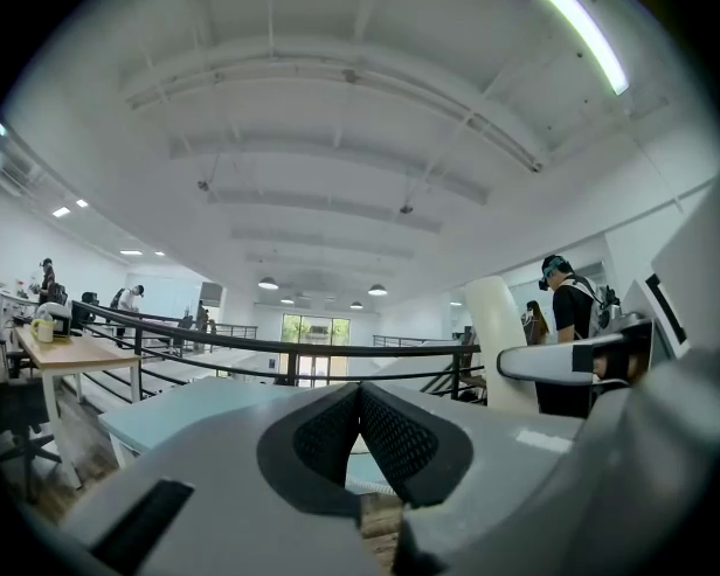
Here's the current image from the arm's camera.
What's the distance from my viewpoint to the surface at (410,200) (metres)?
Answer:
Somewhere near 3.40 m.
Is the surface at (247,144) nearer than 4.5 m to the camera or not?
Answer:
Yes.
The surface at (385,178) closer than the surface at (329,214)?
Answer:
Yes.
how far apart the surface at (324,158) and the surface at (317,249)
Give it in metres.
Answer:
~3.15 m
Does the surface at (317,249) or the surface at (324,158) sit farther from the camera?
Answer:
It's the surface at (317,249).
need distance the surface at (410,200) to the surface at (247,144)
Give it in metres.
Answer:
About 3.17 m apart.
